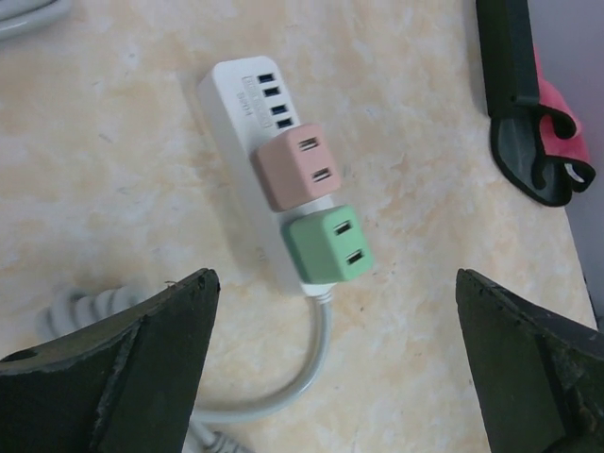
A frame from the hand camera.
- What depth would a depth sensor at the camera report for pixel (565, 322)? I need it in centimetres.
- I'd say 9.3 cm.
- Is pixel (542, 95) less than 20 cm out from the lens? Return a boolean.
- False
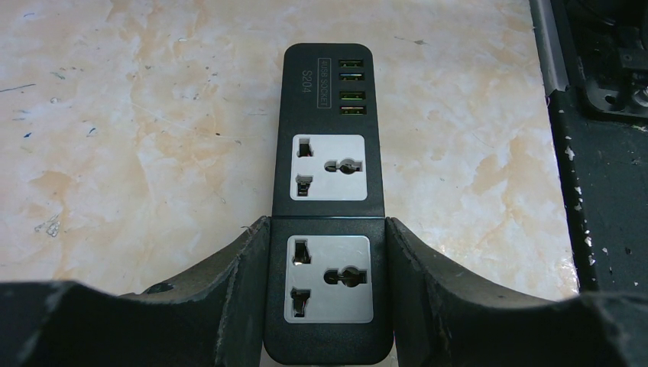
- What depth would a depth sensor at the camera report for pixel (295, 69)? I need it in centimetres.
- I'd say 17.5 cm.
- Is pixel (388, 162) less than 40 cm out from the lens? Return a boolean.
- True
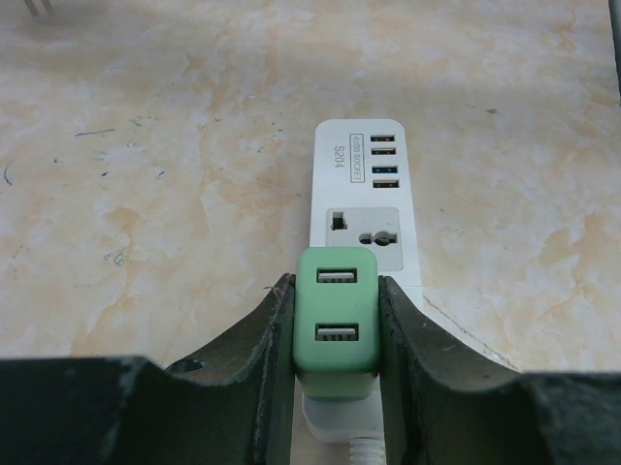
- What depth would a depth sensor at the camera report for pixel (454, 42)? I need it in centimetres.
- I'd say 31.7 cm.
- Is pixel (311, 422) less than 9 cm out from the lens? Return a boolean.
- False
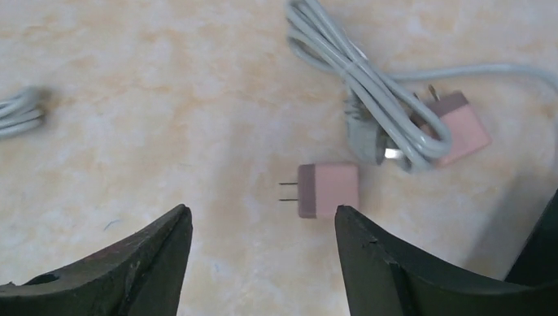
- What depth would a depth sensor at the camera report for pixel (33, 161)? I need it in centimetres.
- I'd say 34.6 cm.
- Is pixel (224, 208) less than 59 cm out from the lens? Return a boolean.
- True
